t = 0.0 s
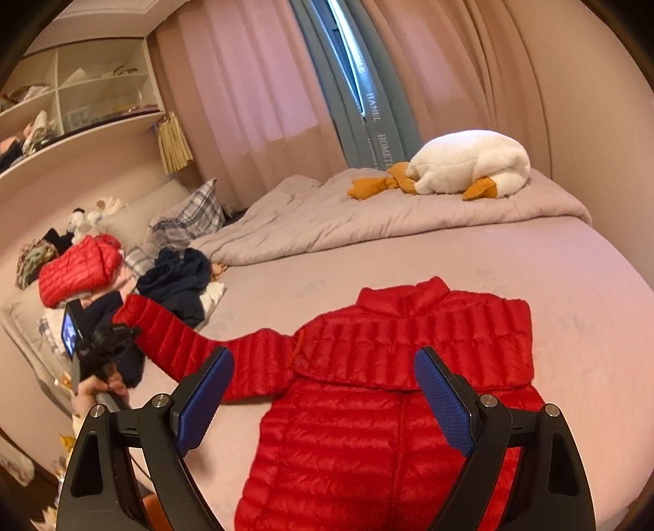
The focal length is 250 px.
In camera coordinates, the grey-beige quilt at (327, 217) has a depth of 36.1 in.
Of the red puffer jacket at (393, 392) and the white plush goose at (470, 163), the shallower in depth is the red puffer jacket.
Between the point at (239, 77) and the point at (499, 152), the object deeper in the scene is the point at (239, 77).
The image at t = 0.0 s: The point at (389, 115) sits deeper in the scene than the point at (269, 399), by 27.7 in.
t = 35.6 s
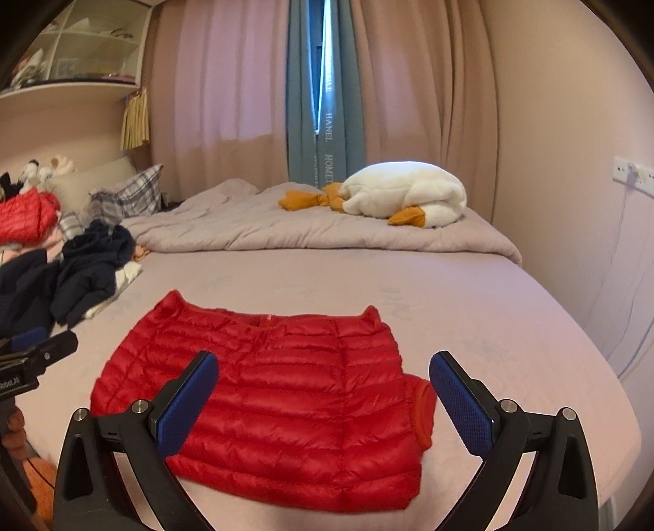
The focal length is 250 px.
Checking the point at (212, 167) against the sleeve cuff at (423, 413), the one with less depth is the sleeve cuff at (423, 413).
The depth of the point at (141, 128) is 40.7 in.
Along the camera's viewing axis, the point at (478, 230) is 29.9 in out.
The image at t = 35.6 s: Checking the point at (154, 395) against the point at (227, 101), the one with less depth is the point at (154, 395).
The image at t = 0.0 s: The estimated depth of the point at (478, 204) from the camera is 26.1 in.
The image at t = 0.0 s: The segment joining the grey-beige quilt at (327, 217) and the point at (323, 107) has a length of 29.8 in.
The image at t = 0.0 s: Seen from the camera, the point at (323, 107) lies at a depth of 45.4 in.
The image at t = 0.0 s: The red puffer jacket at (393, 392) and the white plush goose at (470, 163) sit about 28.8 in from each other.
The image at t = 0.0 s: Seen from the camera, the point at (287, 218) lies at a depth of 42.2 in.
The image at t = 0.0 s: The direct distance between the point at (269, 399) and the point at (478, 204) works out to 30.6 in.
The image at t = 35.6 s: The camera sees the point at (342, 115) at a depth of 45.8 in.
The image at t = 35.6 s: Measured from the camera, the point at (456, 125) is 43.2 in away.
